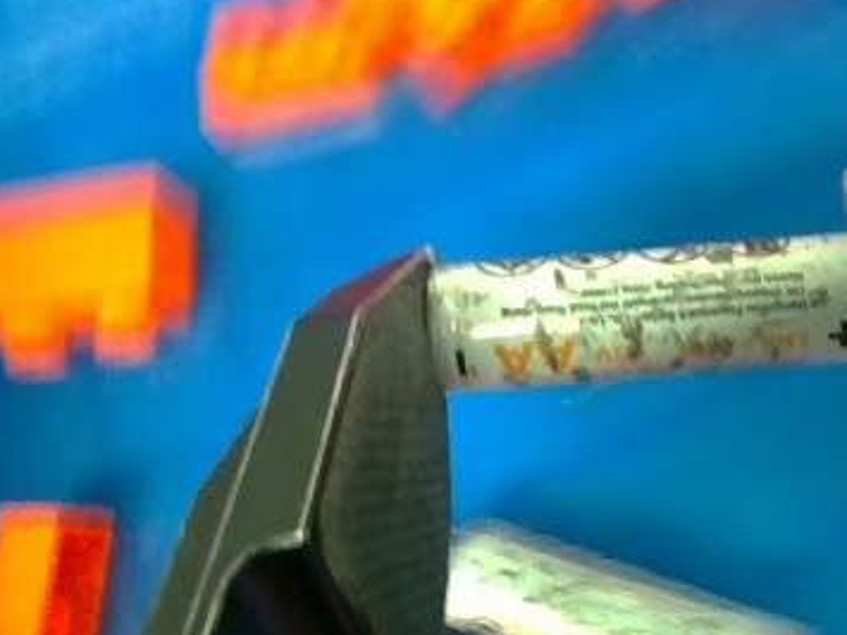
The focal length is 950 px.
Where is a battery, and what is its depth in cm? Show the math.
Location: (573, 318)
Endpoints: (650, 250), (660, 374)
Apparent size = √((660 - 650)² + (374 - 250)²) = 124 px
Actual size ≈ 1.3 cm
Depth = focal length · actual size / apparent size = 950 · 1.3 / 124 = 10.0 cm
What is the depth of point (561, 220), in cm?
15.7
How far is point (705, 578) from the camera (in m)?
0.130
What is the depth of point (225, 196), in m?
0.165
